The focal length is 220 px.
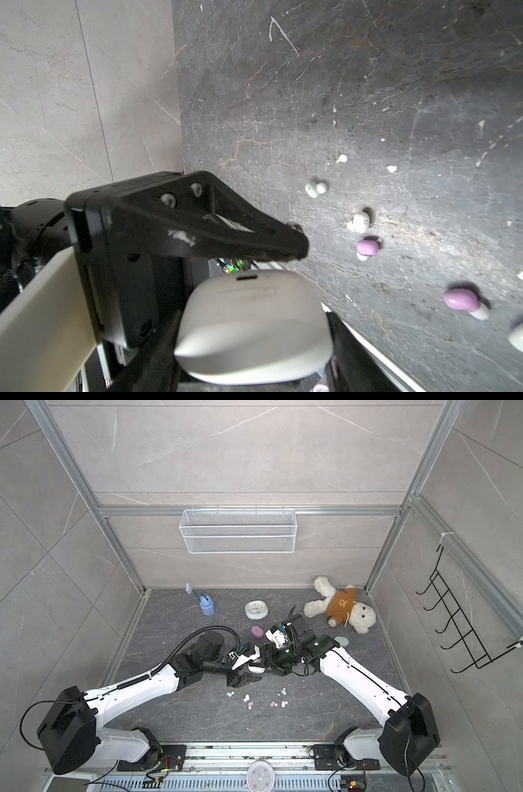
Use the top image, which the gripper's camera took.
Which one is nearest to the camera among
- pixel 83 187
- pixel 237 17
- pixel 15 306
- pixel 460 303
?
pixel 15 306

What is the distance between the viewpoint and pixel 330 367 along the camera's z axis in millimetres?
86

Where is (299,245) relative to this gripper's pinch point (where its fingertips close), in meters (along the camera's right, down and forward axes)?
(0.021, -0.030, 0.004)

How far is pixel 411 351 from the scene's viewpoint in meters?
0.237

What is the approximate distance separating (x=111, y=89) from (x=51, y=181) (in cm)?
26.2

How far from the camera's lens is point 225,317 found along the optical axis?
76 millimetres

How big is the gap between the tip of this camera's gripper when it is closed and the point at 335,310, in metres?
0.258

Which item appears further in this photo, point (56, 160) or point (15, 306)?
point (56, 160)

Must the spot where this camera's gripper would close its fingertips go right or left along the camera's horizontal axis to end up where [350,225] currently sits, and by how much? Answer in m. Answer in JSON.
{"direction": "right", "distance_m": 0.105}

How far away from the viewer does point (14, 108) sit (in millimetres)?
442

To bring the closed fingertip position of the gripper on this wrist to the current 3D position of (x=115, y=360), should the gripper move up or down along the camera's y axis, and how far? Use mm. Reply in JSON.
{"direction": "down", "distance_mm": 32}

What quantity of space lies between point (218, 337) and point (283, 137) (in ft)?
0.894

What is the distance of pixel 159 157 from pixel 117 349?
0.639 m

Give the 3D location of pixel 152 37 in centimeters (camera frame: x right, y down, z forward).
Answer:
(-28.3, -38.3, 55.5)

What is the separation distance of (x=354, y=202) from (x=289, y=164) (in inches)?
4.05

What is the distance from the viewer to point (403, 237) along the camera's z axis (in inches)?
8.63

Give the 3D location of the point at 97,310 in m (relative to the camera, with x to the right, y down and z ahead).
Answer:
(-0.079, 0.052, 0.103)

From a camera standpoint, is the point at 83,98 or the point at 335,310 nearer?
the point at 335,310

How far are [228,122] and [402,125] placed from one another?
0.291 metres

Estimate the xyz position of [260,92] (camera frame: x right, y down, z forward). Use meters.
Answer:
(-0.002, -0.145, 0.329)

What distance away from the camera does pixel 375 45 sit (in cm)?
20.4

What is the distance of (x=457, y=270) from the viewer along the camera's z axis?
0.632 ft

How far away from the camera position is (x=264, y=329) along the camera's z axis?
7.6cm

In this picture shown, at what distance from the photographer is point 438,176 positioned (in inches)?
7.43

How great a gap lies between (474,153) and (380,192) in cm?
7.4

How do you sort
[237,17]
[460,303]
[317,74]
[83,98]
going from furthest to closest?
[83,98]
[237,17]
[317,74]
[460,303]

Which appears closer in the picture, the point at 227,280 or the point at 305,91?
the point at 227,280
